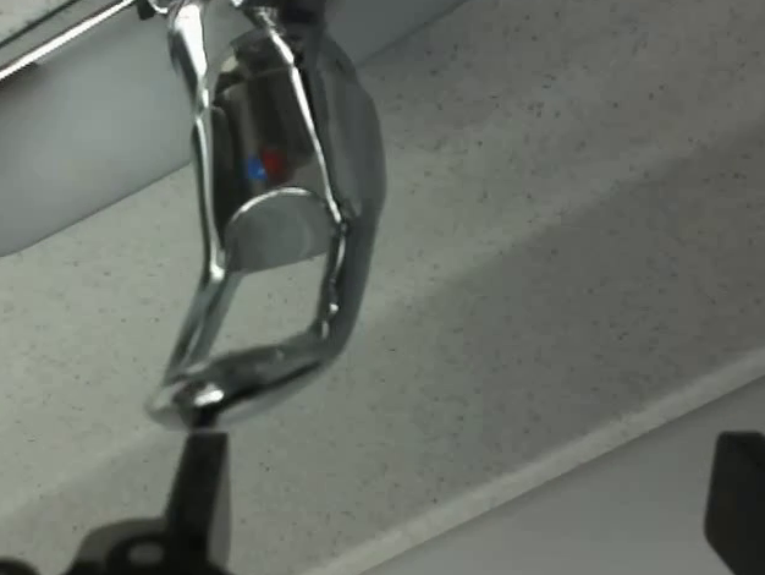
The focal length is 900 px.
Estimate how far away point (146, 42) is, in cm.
26.6
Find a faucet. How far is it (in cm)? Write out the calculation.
Pixel: (284, 120)
Edges: (195, 165), (384, 172)
Size in the image = √((384 − 195)² + (172 − 165)²) = 189 px
Actual size ≈ 4.5 cm
Distance = focal length × actual size / size in the image = 900 × 4.5 / 189 = 21.4 cm
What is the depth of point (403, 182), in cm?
33.4
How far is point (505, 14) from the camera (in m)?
0.30
